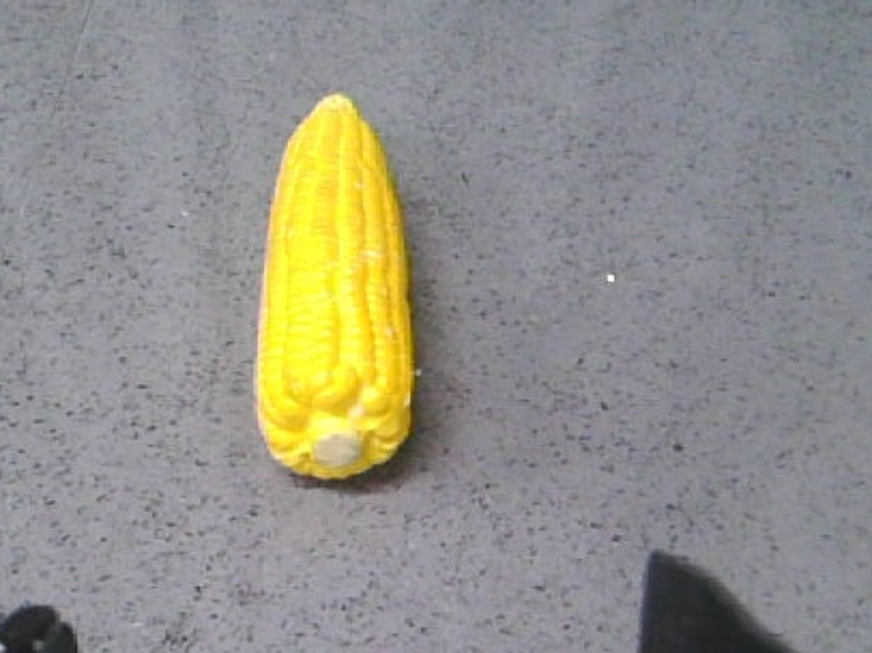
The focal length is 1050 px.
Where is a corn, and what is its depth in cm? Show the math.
Location: (336, 344)
Edges: (263, 286), (407, 286)
Span in pixels = 407 − 263 = 144 px
Real span ≈ 4.5 cm
Depth = focal length × real span / span in pixels = 1050 × 4.5 / 144 = 32.8 cm
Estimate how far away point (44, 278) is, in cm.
38.4
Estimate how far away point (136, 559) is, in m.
0.308
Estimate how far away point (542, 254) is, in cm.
39.8
